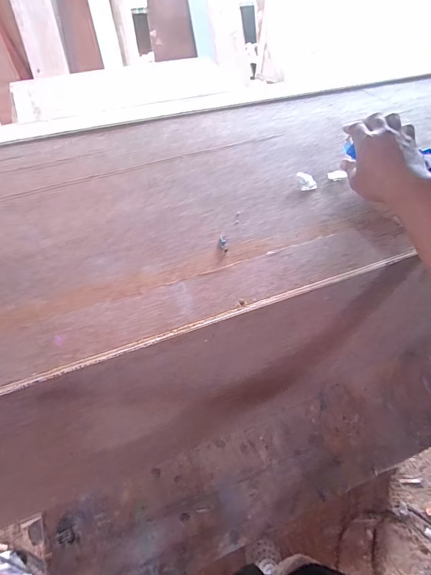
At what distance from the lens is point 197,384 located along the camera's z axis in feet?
1.652

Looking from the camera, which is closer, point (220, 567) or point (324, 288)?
point (324, 288)

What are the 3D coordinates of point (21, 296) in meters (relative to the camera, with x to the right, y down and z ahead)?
(-0.232, 0.011, 0.405)

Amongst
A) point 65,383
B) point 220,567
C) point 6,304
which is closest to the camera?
point 65,383

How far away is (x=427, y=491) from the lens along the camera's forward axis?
147.5 centimetres

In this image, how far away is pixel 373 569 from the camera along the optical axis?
1292 millimetres

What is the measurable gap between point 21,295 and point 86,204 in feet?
0.605

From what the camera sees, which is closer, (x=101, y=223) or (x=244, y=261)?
(x=244, y=261)

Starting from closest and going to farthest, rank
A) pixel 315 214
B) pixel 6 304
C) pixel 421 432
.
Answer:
1. pixel 6 304
2. pixel 315 214
3. pixel 421 432

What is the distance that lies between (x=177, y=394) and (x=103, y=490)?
13.58 inches

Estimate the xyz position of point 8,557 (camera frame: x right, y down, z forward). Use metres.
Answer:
(-0.763, 0.994, 1.247)

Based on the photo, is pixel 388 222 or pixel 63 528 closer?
pixel 388 222

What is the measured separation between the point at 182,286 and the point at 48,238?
21.1 cm

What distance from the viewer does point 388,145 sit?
1.466ft

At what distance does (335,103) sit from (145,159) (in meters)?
0.472

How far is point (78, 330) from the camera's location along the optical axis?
1.232ft

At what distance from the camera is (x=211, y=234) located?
481mm

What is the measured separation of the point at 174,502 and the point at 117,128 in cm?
76.0

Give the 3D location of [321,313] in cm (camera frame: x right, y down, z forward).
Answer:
(15.2, 3.7, 48.4)

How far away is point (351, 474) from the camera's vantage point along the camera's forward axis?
0.728 metres

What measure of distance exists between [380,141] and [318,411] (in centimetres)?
60.7

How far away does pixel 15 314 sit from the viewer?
15.19 inches

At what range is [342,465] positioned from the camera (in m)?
0.736
